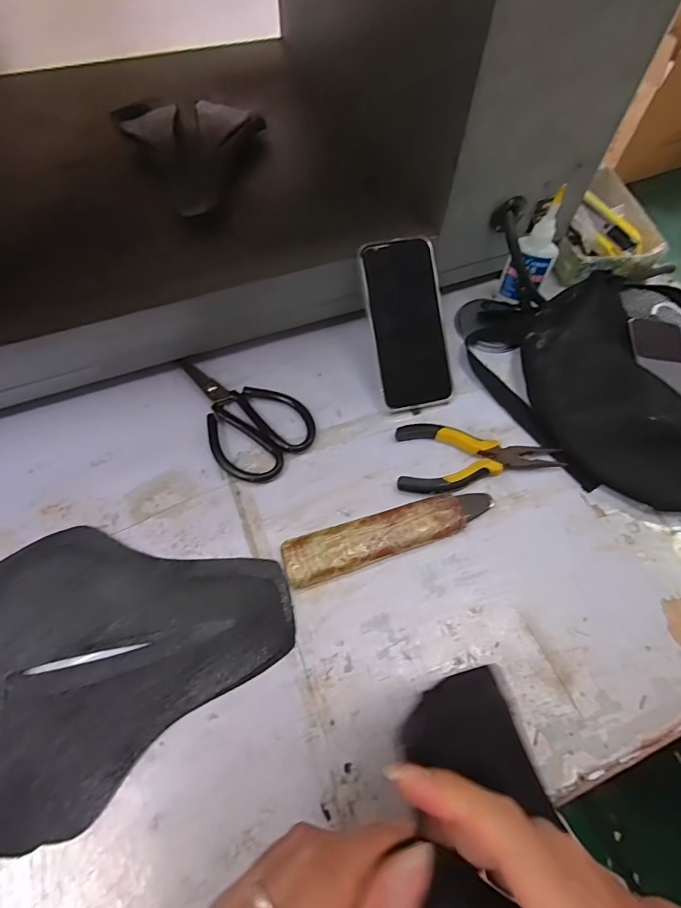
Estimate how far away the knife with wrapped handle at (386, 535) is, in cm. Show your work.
Edges: (284, 569), (492, 499)
True size across the view ~ 19.0 cm
Size in the image = sqrt((492 - 284)**2 + (569 - 499)**2) = 219 px
Focal length ~ 450 px
Depth = focal length * true size / size in the image = 450 * 19.0 / 219 = 39.0 cm
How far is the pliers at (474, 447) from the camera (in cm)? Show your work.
Edges: (395, 432), (563, 465)
True size across the view ~ 16.3 cm
Size in the image = sqrt((563 - 395)**2 + (465 - 432)**2) = 171 px
Depth = focal length * true size / size in the image = 450 * 16.3 / 171 = 42.9 cm
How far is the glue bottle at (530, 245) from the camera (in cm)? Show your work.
Edges: (565, 185), (497, 297)
True size across the view ~ 14.0 cm
Size in the image = sqrt((565 - 497)**2 + (297 - 185)**2) = 131 px
Depth = focal length * true size / size in the image = 450 * 14.0 / 131 = 48.1 cm
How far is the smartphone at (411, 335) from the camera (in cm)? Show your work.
Edges: (393, 239), (420, 408)
True size across the view ~ 17.2 cm
Size in the image = sqrt((420 - 393)**2 + (408 - 239)**2) = 171 px
Depth = focal length * true size / size in the image = 450 * 17.2 / 171 = 45.3 cm
